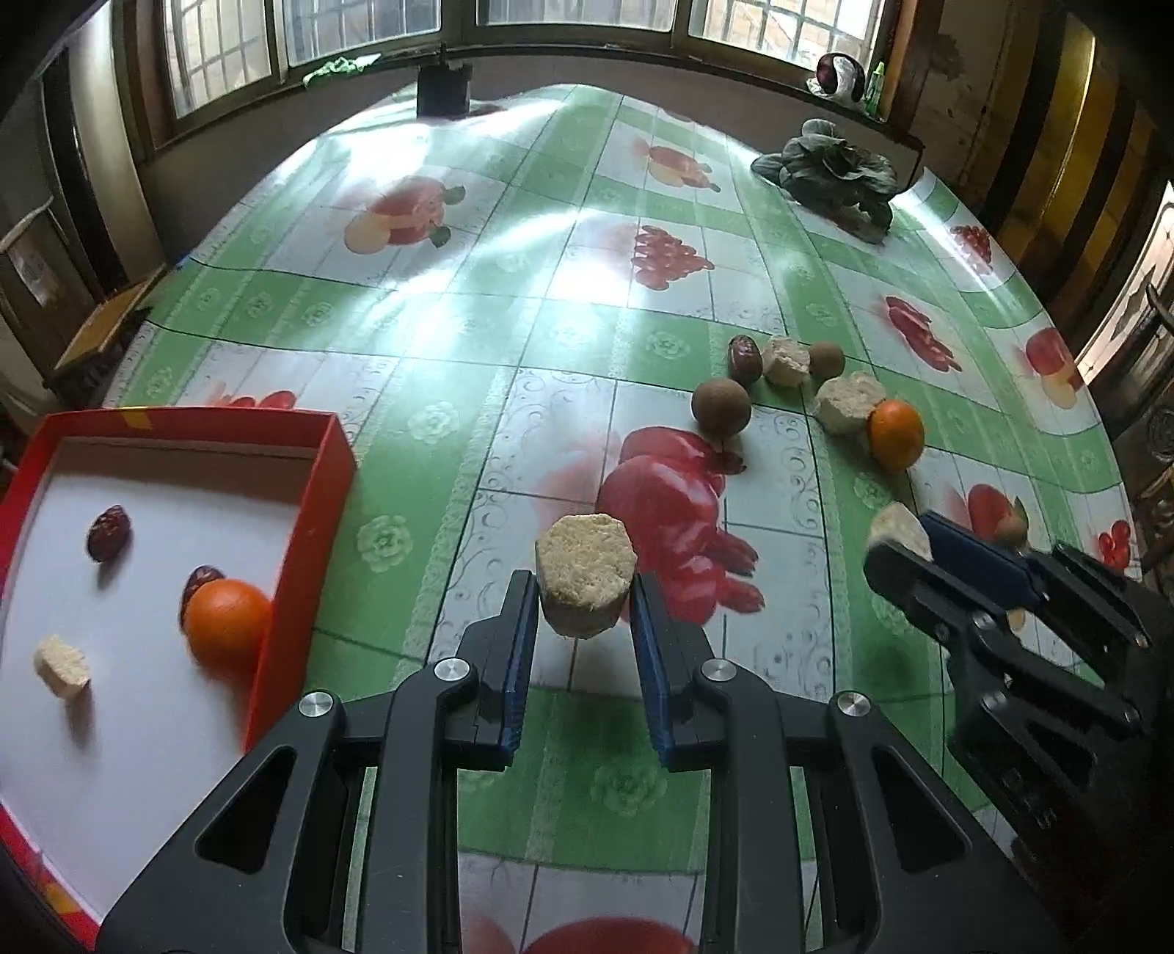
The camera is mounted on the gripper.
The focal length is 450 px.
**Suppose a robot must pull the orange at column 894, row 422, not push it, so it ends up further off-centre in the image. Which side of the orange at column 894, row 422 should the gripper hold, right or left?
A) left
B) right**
B

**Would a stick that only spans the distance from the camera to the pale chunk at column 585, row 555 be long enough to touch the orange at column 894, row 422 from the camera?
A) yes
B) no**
B

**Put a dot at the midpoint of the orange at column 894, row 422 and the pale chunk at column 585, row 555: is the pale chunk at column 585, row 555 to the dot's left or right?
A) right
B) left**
B

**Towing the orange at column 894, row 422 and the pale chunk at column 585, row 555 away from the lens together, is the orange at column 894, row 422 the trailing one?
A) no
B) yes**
A

